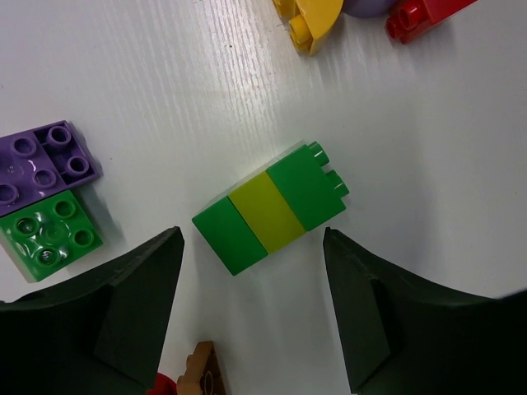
Prompt: Which way does the lime brick at pixel (258, 201) slide in the picture if it's pulled away from the green brick at pixel (46, 234), right or left?
Response: right

Prompt: With a barrier placed midway between the lime brick at pixel (258, 201) and the green brick at pixel (46, 234), which side of it in the image, left or right, would the arm reach to grab the lime brick at pixel (258, 201)?
Response: right

